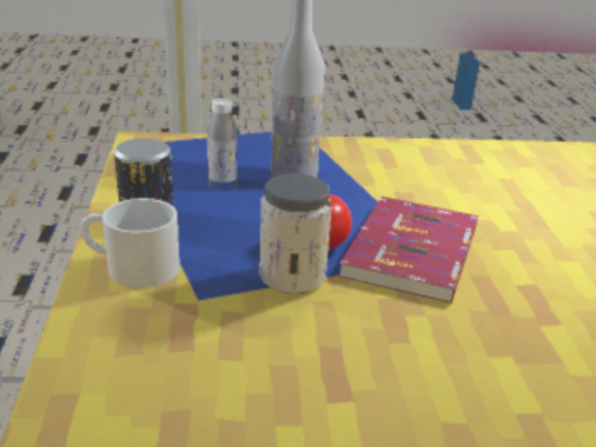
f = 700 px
The distance separating the jar at <294, 232> and the bottle at <222, 147> is roughly 0.304 meters.
The distance separating the can at <144, 170> and pixel <57, 219> is roughly 2.042 meters.
The distance separating the mug at <142, 249> and pixel <379, 266> is roughly 0.292 meters.
The distance separating pixel <189, 220> and pixel <121, 150> is roughly 0.139 meters.
The distance separating pixel <478, 172> and pixel <272, 271> is roughly 0.526 meters.
The camera is separated from the mug at <142, 249> by 0.829 meters.
